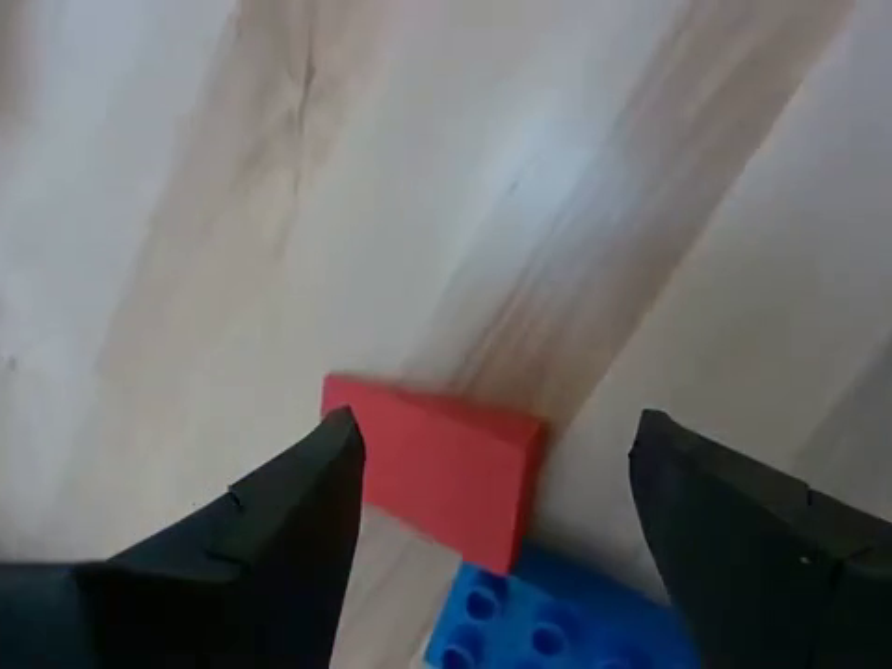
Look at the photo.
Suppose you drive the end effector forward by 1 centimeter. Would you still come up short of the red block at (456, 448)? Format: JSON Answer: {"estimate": true}
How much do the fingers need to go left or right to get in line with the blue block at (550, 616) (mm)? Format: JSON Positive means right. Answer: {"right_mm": 14}
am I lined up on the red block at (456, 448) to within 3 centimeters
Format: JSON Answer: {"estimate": true}
